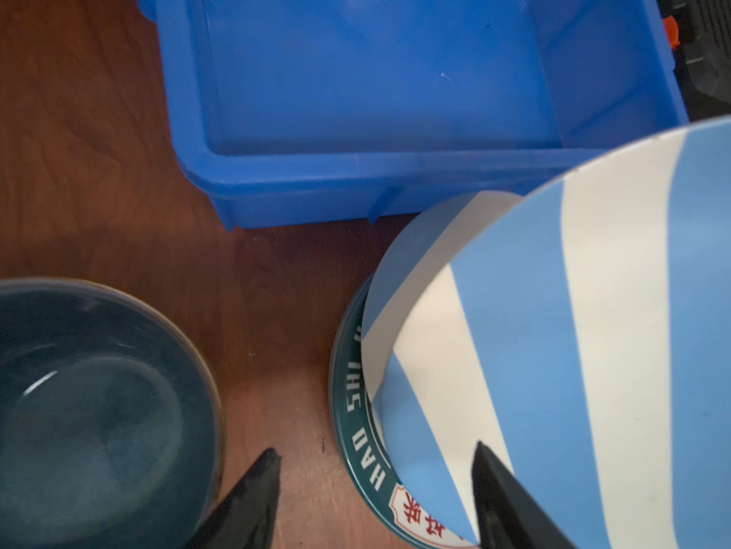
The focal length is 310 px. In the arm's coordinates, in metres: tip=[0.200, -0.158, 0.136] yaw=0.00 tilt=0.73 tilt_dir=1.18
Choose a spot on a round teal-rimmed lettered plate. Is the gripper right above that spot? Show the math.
Round teal-rimmed lettered plate: pixel (386, 496)
Where the gripper would land: (314, 401)
Offset right in the image ~ 0.047 m
Offset up in the image ~ -0.057 m
Image right, in the arm's axes = (cos(yaw), sin(yaw)) = (cos(0.00), sin(0.00)) = (1.000, 0.000)
Image up, in the arm's axes = (-sin(yaw), cos(yaw)) = (0.000, 1.000)
Move = offset right * image right + offset up * image up = 0.047 * (1.000, 0.000) + (-0.057) * (0.000, 1.000) = (0.047, -0.057) m
Goal = tip + move = (0.200, -0.158) + (0.047, -0.057) = (0.247, -0.215) m
Distance to move = sqrt(0.047**2 + (-0.057)**2) = 0.074 m
Lined up (within 0.02 m)? 0.074 >= 0.02, so no
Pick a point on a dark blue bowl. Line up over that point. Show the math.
Dark blue bowl: pixel (85, 460)
Where the gripper would land: (314, 401)
Offset right in the image ~ -0.122 m
Offset up in the image ~ -0.021 m
Image right, in the arm's axes = (cos(yaw), sin(yaw)) = (cos(0.00), sin(0.00)) = (1.000, 0.000)
Image up, in the arm's axes = (-sin(yaw), cos(yaw)) = (0.000, 1.000)
Move = offset right * image right + offset up * image up = -0.122 * (1.000, 0.000) + (-0.021) * (0.000, 1.000) = (-0.122, -0.021) m
Goal = tip + move = (0.200, -0.158) + (-0.122, -0.021) = (0.078, -0.179) m
Distance to move = sqrt((-0.122)**2 + (-0.021)**2) = 0.124 m
Already lined up (within 0.02 m)? 0.124 >= 0.02, so no
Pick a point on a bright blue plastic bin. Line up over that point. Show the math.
Bright blue plastic bin: pixel (346, 109)
Where the gripper would land: (314, 401)
Offset right in the image ~ 0.016 m
Offset up in the image ~ 0.208 m
Image right, in the arm's axes = (cos(yaw), sin(yaw)) = (cos(0.00), sin(0.00)) = (1.000, 0.000)
Image up, in the arm's axes = (-sin(yaw), cos(yaw)) = (0.000, 1.000)
Move = offset right * image right + offset up * image up = 0.016 * (1.000, 0.000) + 0.208 * (0.000, 1.000) = (0.016, 0.208) m
Goal = tip + move = (0.200, -0.158) + (0.016, 0.208) = (0.216, 0.050) m
Distance to move = sqrt(0.016**2 + 0.208**2) = 0.209 m
Already lined up (within 0.02 m)? 0.209 >= 0.02, so no
